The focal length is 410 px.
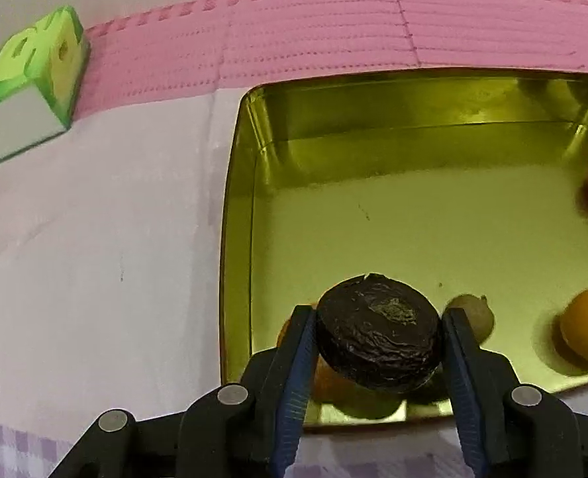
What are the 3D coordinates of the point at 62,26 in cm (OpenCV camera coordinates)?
(-22.8, -18.6, 29.8)

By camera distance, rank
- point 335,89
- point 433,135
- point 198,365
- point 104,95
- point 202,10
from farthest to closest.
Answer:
1. point 202,10
2. point 104,95
3. point 433,135
4. point 335,89
5. point 198,365

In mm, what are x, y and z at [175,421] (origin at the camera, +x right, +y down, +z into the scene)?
(-27, 39, 80)

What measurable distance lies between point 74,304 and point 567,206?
0.30 meters

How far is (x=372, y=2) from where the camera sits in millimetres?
324

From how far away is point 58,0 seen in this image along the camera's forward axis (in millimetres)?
354

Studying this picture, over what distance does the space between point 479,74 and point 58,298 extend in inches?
11.35

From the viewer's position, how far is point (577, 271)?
18.2 cm

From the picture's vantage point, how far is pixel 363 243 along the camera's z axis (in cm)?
21.2

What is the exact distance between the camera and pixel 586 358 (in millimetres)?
149

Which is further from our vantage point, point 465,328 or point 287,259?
point 287,259

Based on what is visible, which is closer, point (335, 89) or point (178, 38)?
point (335, 89)

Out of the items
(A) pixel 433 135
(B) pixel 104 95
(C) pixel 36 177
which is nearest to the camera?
(A) pixel 433 135

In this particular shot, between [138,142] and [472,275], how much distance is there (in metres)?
0.24

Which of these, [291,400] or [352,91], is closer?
[291,400]

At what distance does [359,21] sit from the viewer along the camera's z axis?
0.31 meters

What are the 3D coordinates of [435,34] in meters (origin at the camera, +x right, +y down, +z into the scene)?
(0.112, -0.170, 0.293)

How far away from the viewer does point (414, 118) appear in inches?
9.28

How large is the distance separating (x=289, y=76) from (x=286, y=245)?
0.14m

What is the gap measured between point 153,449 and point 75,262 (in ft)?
0.66

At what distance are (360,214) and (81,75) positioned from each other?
31.1 centimetres

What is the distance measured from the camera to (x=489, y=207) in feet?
0.69

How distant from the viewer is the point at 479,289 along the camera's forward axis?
18.9 cm
